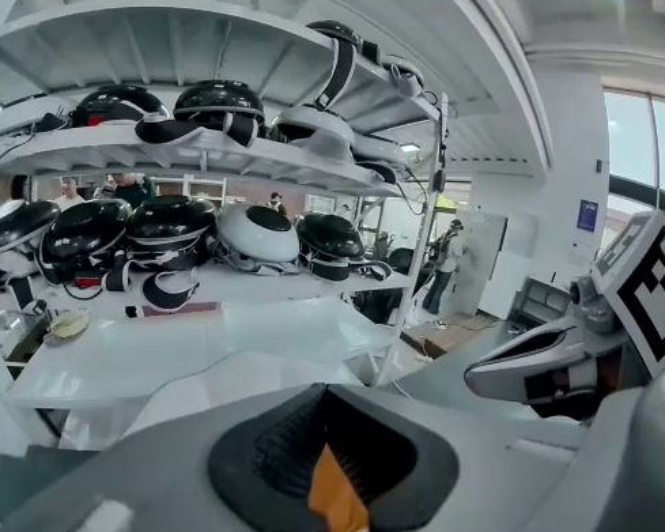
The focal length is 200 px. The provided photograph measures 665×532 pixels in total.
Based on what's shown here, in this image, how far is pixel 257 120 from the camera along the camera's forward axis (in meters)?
0.575

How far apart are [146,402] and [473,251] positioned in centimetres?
399.3

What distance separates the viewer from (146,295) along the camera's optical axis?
397 mm

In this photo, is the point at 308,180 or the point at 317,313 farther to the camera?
the point at 317,313

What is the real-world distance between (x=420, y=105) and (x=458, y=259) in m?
3.096

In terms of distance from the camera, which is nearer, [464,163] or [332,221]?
[332,221]

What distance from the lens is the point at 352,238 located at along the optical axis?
0.917m

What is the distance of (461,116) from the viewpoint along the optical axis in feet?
6.222

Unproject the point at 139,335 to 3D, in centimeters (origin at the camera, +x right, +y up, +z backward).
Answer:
(-96.6, -32.8, -74.9)

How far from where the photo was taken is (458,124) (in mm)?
2215

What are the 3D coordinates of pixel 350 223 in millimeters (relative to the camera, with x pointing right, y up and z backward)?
(85, 204, -987)

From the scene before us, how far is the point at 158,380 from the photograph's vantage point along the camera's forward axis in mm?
544

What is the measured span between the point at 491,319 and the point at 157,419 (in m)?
3.808

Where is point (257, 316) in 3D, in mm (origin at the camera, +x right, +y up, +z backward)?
(-443, -295, -1146)

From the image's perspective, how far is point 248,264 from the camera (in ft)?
2.111

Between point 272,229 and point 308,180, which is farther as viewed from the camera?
point 308,180

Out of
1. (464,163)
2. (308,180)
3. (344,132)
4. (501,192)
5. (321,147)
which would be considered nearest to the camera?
(321,147)

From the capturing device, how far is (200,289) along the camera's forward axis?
0.501 m

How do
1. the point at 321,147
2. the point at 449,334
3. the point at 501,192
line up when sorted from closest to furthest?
the point at 321,147 < the point at 449,334 < the point at 501,192

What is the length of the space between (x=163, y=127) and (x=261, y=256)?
1.443 ft

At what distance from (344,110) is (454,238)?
292.7 cm

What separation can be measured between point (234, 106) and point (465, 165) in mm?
4171

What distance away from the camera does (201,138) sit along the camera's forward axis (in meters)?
0.410
